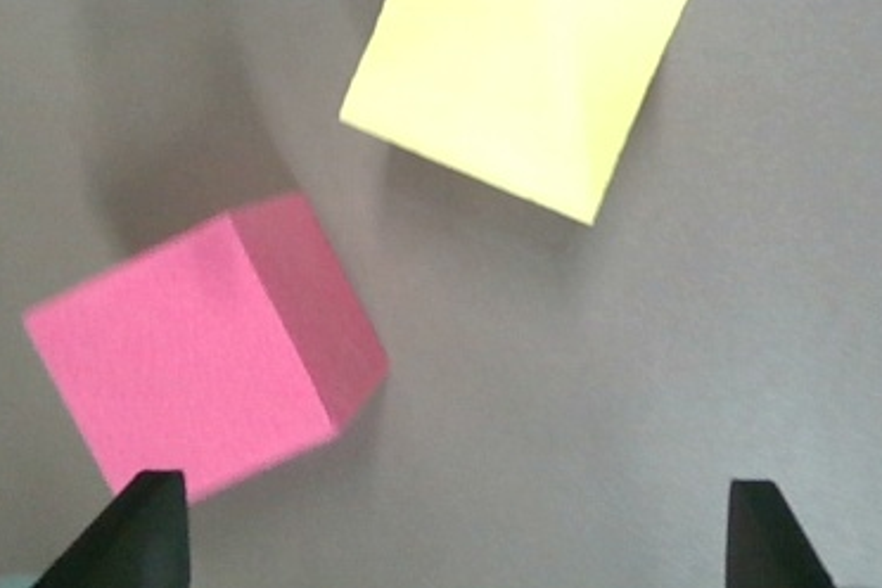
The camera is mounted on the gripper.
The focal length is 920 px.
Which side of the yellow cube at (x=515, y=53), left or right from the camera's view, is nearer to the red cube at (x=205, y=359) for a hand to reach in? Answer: Left.
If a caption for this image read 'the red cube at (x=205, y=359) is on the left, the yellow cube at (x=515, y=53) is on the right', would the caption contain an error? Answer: No.
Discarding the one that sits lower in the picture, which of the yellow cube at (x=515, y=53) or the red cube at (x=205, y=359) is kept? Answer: The yellow cube.
